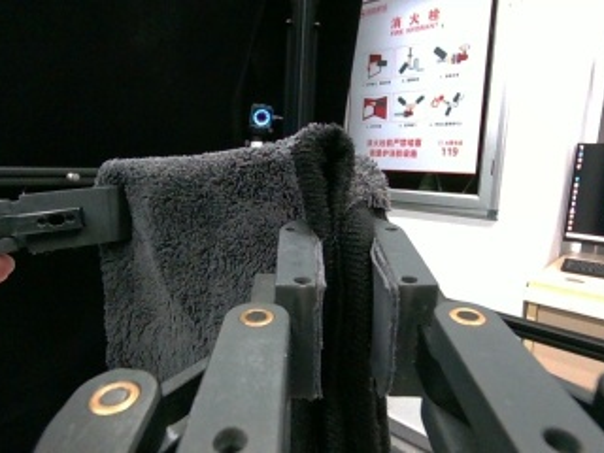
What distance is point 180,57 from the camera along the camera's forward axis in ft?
3.894

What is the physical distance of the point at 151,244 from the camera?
169mm

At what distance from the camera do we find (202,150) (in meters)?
1.300

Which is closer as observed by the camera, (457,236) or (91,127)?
(91,127)

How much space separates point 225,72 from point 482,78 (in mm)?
797

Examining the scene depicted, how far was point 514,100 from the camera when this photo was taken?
1181 millimetres

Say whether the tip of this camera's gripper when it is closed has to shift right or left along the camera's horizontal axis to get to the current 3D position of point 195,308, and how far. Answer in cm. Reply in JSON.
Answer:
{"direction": "left", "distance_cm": 5.0}

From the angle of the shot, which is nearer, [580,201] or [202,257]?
[202,257]

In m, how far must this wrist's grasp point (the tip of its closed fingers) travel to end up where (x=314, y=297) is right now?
0.038

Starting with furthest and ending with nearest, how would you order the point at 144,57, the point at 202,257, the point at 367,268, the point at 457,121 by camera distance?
the point at 457,121 > the point at 144,57 > the point at 202,257 > the point at 367,268

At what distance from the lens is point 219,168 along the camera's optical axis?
145 millimetres

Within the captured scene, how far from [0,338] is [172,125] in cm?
71.2

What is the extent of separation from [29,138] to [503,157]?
4.133ft

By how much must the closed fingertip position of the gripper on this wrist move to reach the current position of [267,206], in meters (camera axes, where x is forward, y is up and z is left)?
(0.015, 0.013, 0.020)

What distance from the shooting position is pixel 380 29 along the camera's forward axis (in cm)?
144.3

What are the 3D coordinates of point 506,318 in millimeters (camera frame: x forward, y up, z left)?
(999, -224, -502)

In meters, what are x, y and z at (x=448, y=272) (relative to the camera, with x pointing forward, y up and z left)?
(1.386, -0.157, -0.496)

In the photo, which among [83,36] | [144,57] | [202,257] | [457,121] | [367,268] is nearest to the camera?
[367,268]

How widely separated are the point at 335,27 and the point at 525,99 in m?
0.633

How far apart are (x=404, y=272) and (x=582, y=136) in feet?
6.295

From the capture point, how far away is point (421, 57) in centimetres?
136.0

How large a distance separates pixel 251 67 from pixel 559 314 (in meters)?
1.215

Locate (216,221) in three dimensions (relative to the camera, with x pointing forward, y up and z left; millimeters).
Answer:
(149, 2, 31)

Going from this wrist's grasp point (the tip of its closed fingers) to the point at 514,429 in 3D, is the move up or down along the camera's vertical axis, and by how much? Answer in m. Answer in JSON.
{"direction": "down", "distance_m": 0.016}

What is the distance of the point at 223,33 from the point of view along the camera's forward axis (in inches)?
50.02

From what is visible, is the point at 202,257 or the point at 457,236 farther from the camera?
the point at 457,236

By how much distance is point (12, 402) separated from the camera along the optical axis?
3.483 feet
